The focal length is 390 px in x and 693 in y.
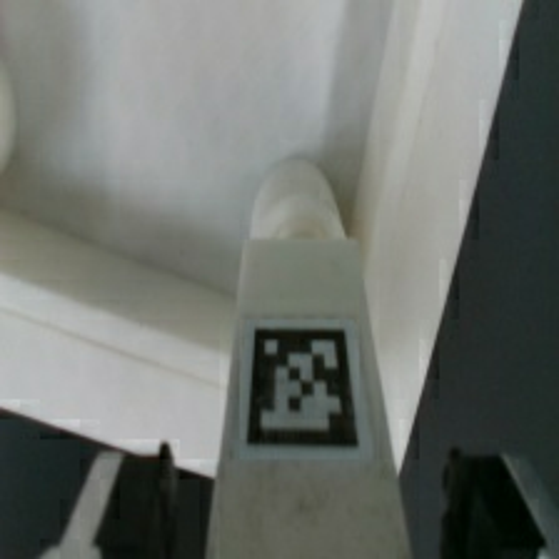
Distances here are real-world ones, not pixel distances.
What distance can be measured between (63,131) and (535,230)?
17.6 cm

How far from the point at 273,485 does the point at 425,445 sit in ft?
0.409

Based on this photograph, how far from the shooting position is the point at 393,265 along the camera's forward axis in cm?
12.3

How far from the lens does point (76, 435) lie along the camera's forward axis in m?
0.167

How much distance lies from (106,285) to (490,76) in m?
0.127

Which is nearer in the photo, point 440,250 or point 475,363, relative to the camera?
point 440,250

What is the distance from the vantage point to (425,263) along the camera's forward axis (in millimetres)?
124

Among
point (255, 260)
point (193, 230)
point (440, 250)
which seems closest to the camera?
point (255, 260)

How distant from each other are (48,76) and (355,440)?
12.5 centimetres

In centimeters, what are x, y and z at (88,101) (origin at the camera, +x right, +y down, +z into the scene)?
(-6.7, -3.4, 13.7)

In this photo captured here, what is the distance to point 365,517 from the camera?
64 mm

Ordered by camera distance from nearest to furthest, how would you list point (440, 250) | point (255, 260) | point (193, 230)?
point (255, 260) < point (440, 250) < point (193, 230)

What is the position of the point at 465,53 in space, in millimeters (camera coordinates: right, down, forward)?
(51, -35, 111)

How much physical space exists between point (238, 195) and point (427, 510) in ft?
0.388

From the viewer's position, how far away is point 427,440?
172 millimetres

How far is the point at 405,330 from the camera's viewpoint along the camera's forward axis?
0.128 metres

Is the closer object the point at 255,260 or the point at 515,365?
the point at 255,260

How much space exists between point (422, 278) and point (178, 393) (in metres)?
0.084

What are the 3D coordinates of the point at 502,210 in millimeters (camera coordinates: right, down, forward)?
(84, -14, 151)

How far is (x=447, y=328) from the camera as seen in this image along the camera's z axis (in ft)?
0.527

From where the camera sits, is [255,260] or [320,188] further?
[320,188]

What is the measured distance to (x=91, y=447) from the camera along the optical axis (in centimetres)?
16.8

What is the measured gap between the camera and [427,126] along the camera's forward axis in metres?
0.114
